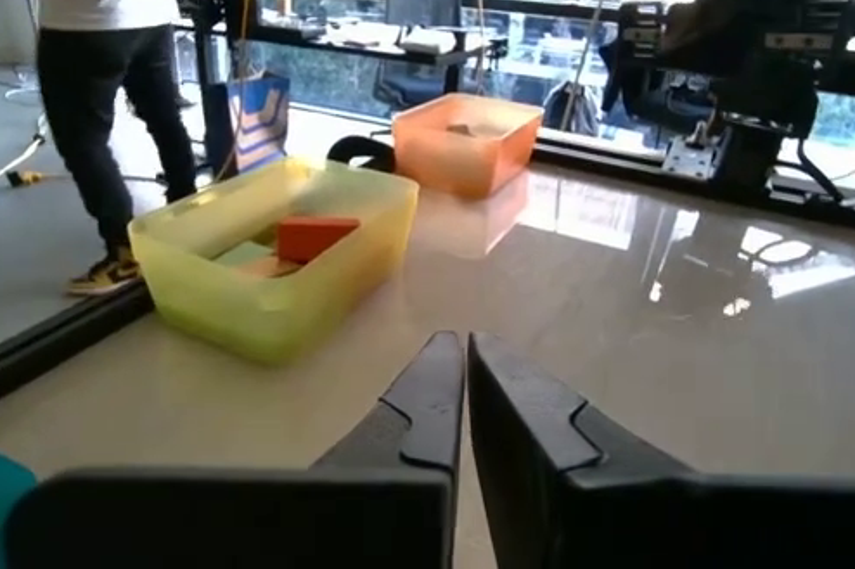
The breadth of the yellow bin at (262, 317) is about 7.7 in.
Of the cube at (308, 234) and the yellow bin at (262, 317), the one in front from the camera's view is the yellow bin.
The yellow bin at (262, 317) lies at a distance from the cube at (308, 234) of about 4.4 in.
